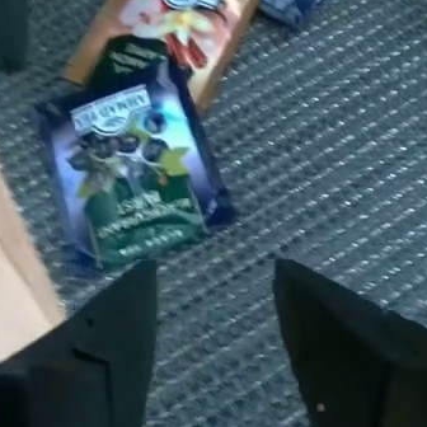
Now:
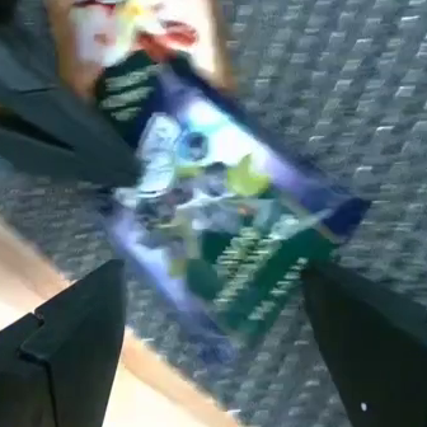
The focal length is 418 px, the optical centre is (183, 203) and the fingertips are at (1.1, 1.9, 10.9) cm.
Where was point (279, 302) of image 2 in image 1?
[145, 251]
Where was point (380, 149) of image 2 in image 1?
[268, 190]
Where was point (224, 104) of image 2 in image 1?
[188, 111]
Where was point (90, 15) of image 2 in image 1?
out of view
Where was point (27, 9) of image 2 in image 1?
out of view
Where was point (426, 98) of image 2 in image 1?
[306, 179]
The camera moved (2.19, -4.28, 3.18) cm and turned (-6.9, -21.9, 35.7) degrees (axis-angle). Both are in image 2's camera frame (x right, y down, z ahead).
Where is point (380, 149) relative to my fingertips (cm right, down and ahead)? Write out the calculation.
In image 1: (268, 190)
Lens distortion: small
Corrected for the turn = (268, 190) rotated by (6.9, 21.9, -35.7) degrees = (403, 25)
Disparity in y = 25 − 149 = -124 px
Pixels from centre = 25 − 203 = -178 px
Depth = (focal length × move down − pixels from centre × move ahead) / disparity = (418 × (-4.28) − (-178) × 3.18) / (-124) = (-1789.04 − (-566.04)) / (-124) = -1223 / (-124) = 9.9 cm
Right of the camera = (x − centre x) × depth / focal length = (380 − 183) × 9.9 / 418 = 4.7 cm
Down from the camera = (y − centre y) × depth / focal length = (149 − 203) × 9.9 / 418 = -1.3 cm
From the fingertips = (right, down, depth) − fingertips = (4.7, -1.3, 9.9) − (1.1, 1.9, 10.9) = (3.6, -3.2, -1.0) cm
Would the fingertips close on that exact spot? no
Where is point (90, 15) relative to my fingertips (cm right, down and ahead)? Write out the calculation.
In image 1: out of view, so can't triangulate
Estimated depth ≈ 13.9 cm
Right of the camera = (x − centre x) × depth / focal length = (90 − 183) × 13.9 / 418 = -3.1 cm
Down from the camera = (y − centre y) × depth / focal length = (15 − 203) × 13.9 / 418 = -6.3 cm
From the fingertips = (right, down, depth) − fingertips = (-3.1, -6.3, 13.9) − (1.1, 1.9, 10.9) = (-4.2, -8.2, 3.0) cm
Would the fingertips close on that exact spot? no
